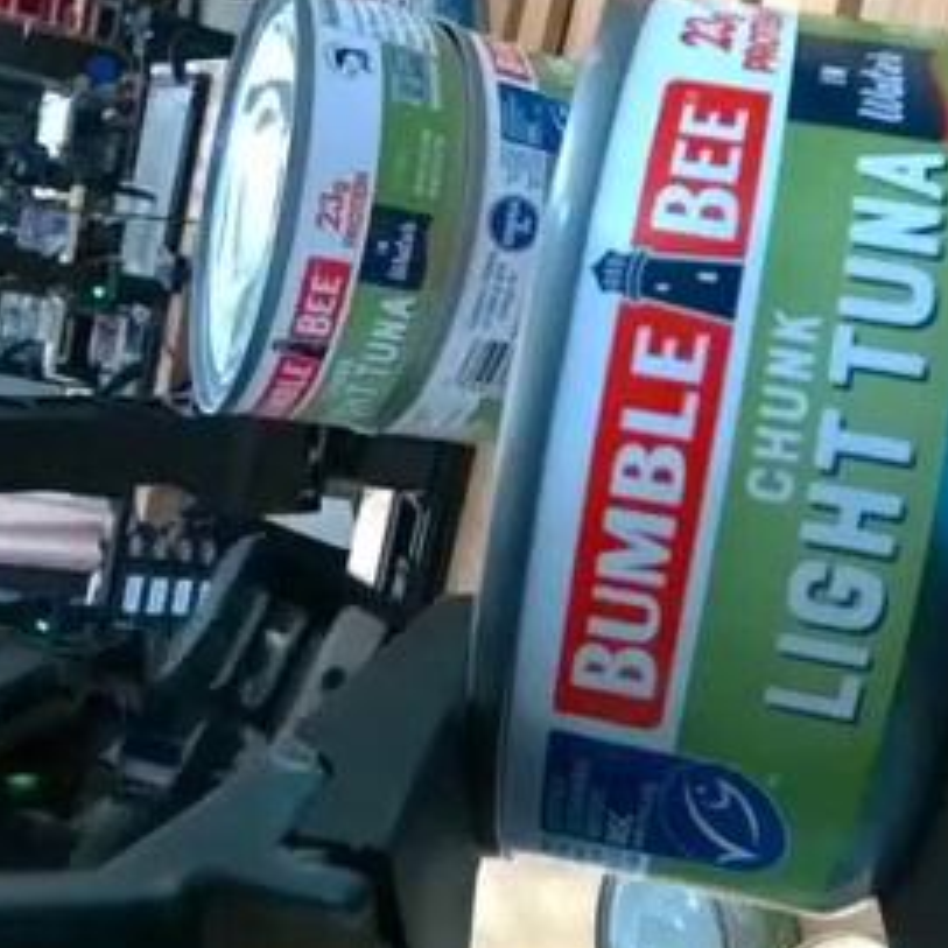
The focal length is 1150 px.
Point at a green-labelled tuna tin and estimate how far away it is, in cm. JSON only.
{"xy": [767, 435], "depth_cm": 7.5}
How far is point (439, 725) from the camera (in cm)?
7.7
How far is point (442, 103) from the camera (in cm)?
20.3
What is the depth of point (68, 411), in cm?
55.4
